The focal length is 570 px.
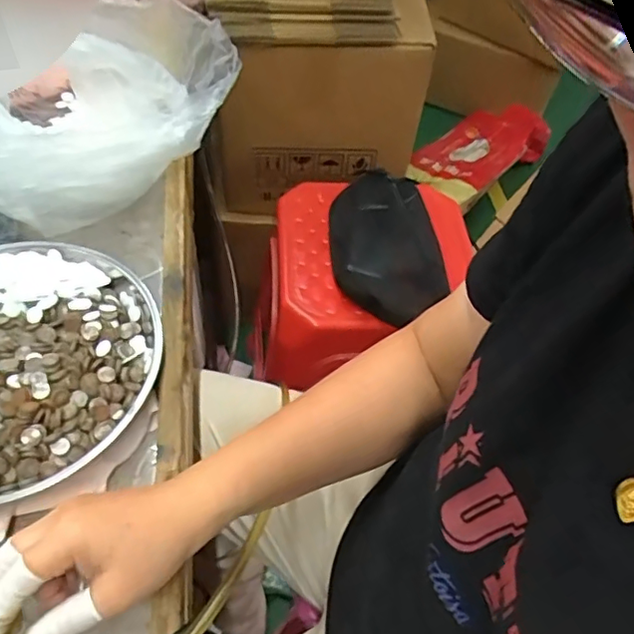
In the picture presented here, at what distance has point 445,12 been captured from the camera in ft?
5.031

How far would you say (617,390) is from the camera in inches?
8.94

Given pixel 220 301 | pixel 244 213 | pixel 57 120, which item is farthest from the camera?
pixel 220 301

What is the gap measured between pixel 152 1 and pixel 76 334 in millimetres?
312

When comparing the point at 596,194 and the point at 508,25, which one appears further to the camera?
the point at 508,25

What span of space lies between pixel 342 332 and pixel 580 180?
506 millimetres

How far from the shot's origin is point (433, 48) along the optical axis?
80.6cm

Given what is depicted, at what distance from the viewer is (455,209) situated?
2.947ft

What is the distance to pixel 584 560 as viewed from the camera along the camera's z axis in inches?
8.59

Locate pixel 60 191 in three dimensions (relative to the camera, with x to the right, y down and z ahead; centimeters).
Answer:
(-22.4, -10.9, 49.9)

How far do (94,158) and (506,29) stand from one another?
4.882 feet

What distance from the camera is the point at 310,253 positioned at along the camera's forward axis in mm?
795

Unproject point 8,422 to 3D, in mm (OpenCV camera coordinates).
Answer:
(-215, 73, 397)

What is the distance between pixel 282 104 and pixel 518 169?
91.8 cm

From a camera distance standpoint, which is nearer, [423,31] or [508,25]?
[423,31]

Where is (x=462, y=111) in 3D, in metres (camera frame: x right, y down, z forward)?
(0.417, -0.591, 1.640)

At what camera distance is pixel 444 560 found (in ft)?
0.896

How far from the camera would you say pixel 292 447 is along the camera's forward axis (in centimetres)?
37.9

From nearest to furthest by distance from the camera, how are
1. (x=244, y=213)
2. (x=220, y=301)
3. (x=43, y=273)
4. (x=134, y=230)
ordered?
(x=43, y=273) → (x=134, y=230) → (x=244, y=213) → (x=220, y=301)

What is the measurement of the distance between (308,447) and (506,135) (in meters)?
1.381

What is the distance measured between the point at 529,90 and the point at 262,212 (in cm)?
107.4

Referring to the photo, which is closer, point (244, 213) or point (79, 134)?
point (79, 134)

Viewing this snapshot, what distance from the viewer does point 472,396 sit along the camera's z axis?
28.7 cm
